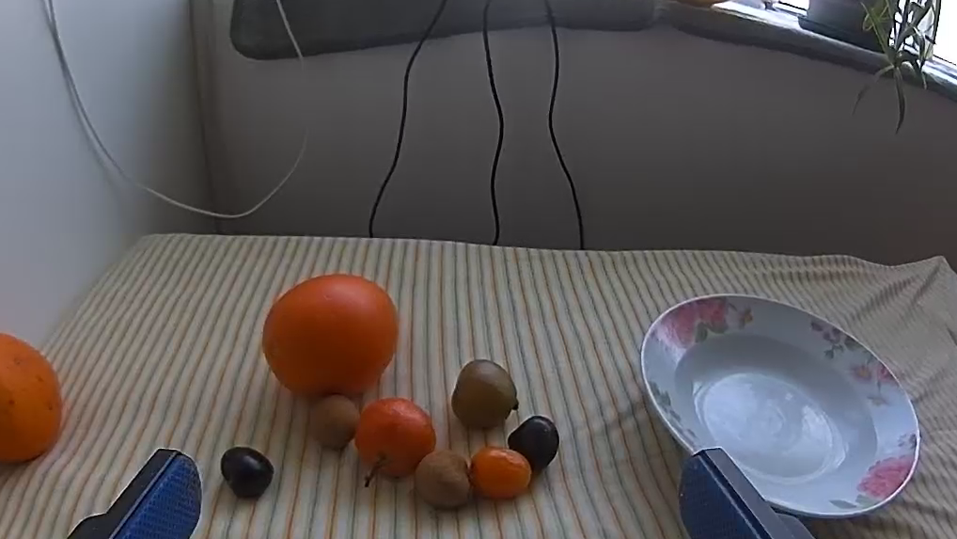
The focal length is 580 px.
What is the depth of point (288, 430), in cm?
28.6
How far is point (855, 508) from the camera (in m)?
0.199
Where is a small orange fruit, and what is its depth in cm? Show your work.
Location: (500, 472)
Edges: (469, 473), (531, 473)
Span in pixels = 531 − 469 = 62 px
Physical span ≈ 2.8 cm
Depth = focal length × physical span ÷ span in pixels = 580 × 2.8 ÷ 62 = 26.2 cm
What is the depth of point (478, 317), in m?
0.372
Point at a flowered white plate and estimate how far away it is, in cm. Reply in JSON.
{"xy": [676, 388], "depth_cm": 29.3}
